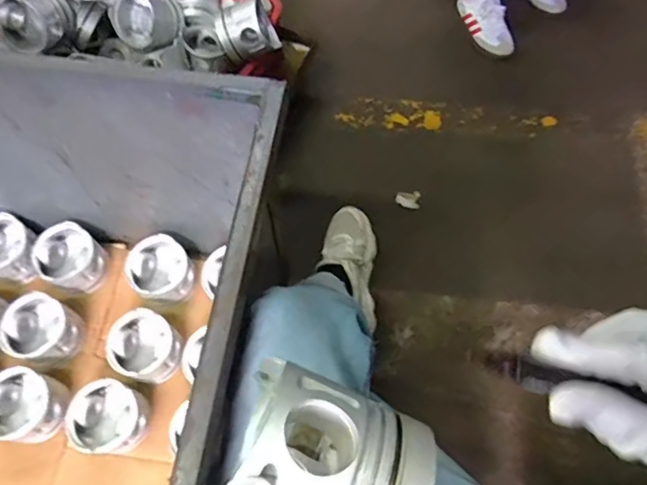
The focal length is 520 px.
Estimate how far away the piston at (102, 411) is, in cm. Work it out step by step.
Opposite edges: (64, 417), (149, 417)
Physical size ≈ 13.1 cm
Size in the image = 149 - 64 = 85 px
Depth = focal length · physical size / size in the image = 520 · 13.1 / 85 = 80.1 cm
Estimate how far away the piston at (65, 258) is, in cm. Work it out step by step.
Opposite edges: (31, 256), (107, 256)
Physical size ≈ 13.5 cm
Size in the image = 107 - 31 = 76 px
Depth = focal length · physical size / size in the image = 520 · 13.5 / 76 = 92.4 cm
